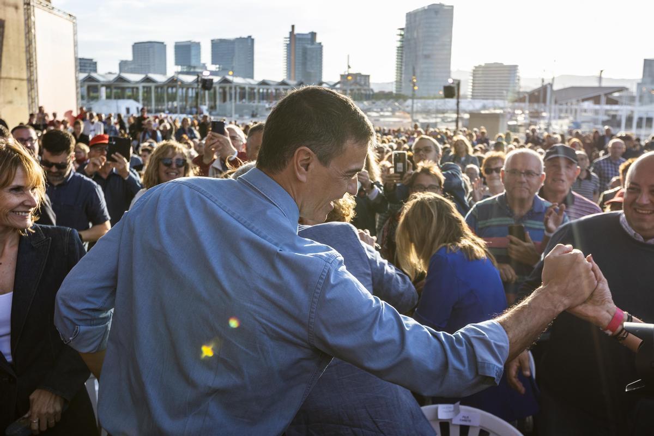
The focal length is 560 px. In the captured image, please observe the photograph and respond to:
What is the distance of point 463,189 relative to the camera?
629cm

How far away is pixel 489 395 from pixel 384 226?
8.22 ft

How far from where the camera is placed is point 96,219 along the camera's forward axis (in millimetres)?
4641

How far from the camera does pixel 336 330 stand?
1423mm

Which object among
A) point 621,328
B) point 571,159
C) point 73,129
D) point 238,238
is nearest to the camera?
point 238,238

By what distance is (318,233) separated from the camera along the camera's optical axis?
220cm

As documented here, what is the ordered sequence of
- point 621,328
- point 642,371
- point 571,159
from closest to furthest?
point 642,371, point 621,328, point 571,159

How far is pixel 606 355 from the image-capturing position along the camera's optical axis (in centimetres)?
281

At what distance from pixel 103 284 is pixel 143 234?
251 mm

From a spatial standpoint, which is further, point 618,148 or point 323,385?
point 618,148

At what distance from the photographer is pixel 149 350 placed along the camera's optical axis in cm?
158

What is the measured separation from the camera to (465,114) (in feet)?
181

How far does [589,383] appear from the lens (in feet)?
9.43

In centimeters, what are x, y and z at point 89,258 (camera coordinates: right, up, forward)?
(-73, -12, 173)

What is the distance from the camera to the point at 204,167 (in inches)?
267

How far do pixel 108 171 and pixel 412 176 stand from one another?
3359 mm

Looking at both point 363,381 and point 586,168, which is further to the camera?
point 586,168

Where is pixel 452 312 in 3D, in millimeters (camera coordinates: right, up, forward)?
(713, -537, 3197)

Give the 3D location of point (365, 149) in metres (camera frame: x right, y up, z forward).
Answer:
(0.12, 0.21, 1.69)

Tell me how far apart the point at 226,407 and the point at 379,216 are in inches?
186

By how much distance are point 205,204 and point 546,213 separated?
3.53 metres

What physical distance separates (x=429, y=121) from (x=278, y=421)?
6605 cm

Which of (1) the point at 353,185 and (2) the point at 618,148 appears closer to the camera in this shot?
(1) the point at 353,185
